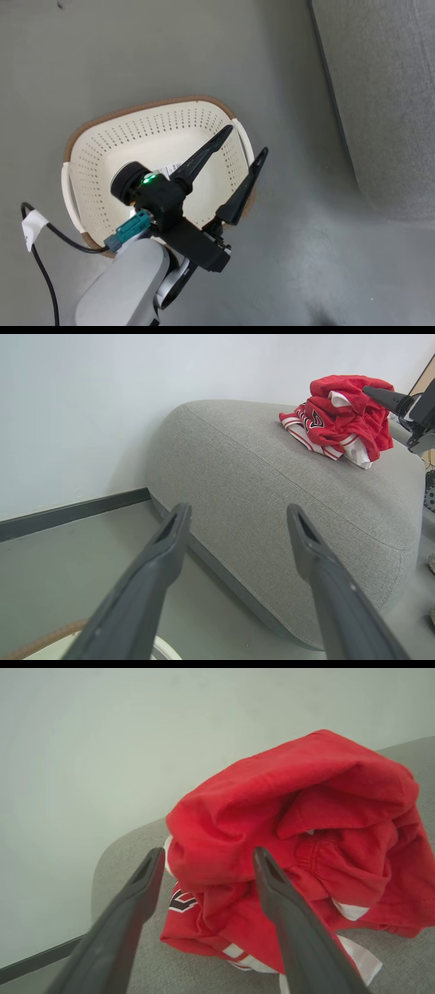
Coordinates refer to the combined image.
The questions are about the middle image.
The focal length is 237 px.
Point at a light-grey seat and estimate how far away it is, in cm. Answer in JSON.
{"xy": [274, 477], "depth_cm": 38.5}
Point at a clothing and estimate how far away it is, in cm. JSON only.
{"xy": [339, 420], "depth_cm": 42.2}
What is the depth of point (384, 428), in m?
0.436
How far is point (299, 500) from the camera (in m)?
0.366
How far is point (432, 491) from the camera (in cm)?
150.2
